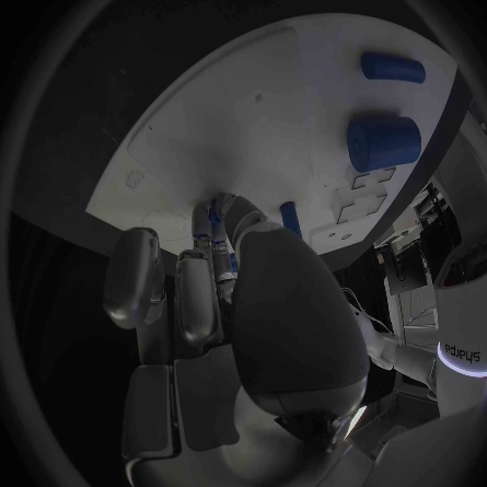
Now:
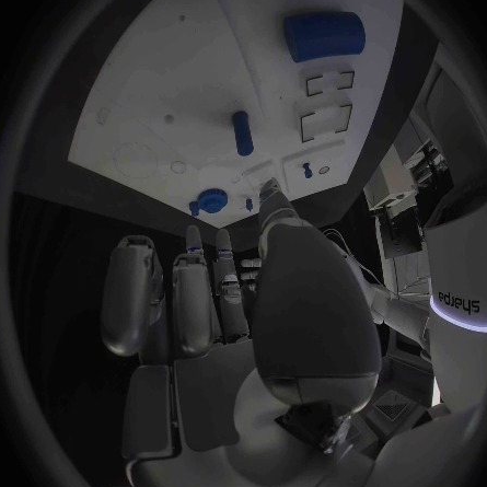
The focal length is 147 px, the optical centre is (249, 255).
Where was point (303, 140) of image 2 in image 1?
[338, 222]
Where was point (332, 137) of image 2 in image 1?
[359, 212]
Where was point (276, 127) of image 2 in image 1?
[314, 208]
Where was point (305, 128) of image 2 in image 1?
[343, 214]
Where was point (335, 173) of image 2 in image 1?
[354, 236]
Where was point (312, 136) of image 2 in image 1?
[346, 219]
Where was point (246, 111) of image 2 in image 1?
[295, 201]
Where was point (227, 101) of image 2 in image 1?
[280, 192]
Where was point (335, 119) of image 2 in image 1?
[369, 205]
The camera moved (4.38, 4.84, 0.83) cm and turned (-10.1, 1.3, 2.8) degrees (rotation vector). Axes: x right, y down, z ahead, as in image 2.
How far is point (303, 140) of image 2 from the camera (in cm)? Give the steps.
Match in image 1: (338, 222)
Lens distortion: too large to triangulate
Depth by eye ~ 16.2 cm
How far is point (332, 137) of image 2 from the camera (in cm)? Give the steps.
Match in image 1: (359, 212)
Lens distortion: too large to triangulate
Depth by eye ~ 18.1 cm
